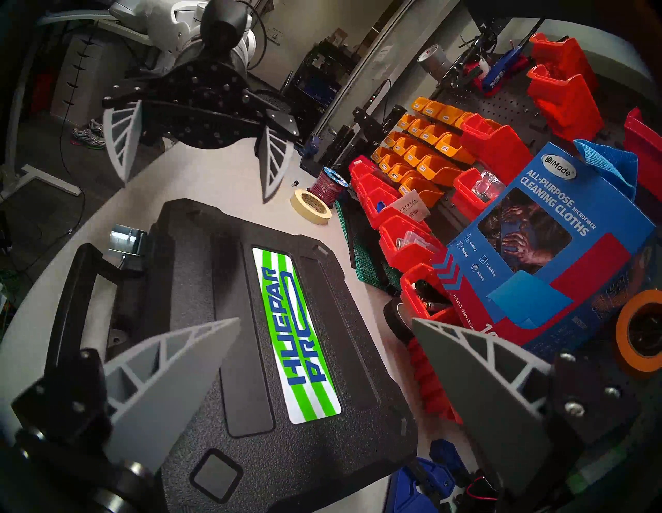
pixel column 245, row 104 camera distance = 7.5 inches.
straight-line distance pixel column 315, row 224 to the tool box near column 272, row 343 = 18.8 inches.
pixel column 420, row 40 / pixel column 573, row 272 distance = 62.5 inches.
the tool box near column 272, row 343 depth from viewpoint = 7.1 inches.
pixel column 330, row 50 depth from viewpoint = 144.5 inches.
